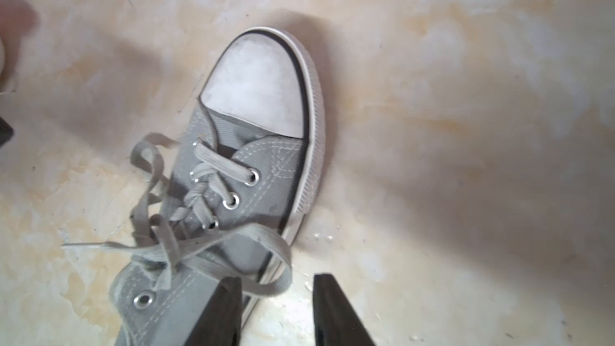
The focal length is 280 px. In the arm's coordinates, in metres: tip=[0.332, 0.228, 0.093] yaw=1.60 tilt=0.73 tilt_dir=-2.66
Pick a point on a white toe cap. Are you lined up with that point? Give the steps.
White toe cap: pixel (252, 86)
Spot straight below the gripper: (323, 252)
Offset right in the image: about -0.027 m
Offset up in the image: about 0.089 m
Image right, in the arm's axes = (cos(yaw), sin(yaw)) = (cos(1.60), sin(1.60)) = (-0.029, 1.000)
Image up, in the arm's axes = (-sin(yaw), cos(yaw)) = (-1.000, -0.029)
Move = offset right * image right + offset up * image up = -0.027 * (-0.029, 1.000) + 0.089 * (-1.000, -0.029) = (-0.088, -0.030) m
Target = tip + move = (0.332, 0.228) + (-0.088, -0.030) = (0.244, 0.198) m
Length of the move = sqrt((-0.088)^2 + (-0.030)^2) = 0.093 m
Lined up (within 0.02 m)? 0.093 >= 0.02, so no
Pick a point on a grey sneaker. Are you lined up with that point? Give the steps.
Grey sneaker: pixel (244, 179)
Spot straight below the gripper: (323, 252)
Offset right in the image: about -0.034 m
Offset up in the image: about 0.041 m
Image right, in the arm's axes = (cos(yaw), sin(yaw)) = (cos(1.60), sin(1.60)) = (-0.029, 1.000)
Image up, in the arm's axes = (-sin(yaw), cos(yaw)) = (-1.000, -0.029)
Move = offset right * image right + offset up * image up = -0.034 * (-0.029, 1.000) + 0.041 * (-1.000, -0.029) = (-0.040, -0.035) m
Target = tip + move = (0.332, 0.228) + (-0.040, -0.035) = (0.292, 0.193) m
Length of the move = sqrt((-0.040)^2 + (-0.035)^2) = 0.053 m
Lined up (within 0.02 m)? 0.053 >= 0.02, so no
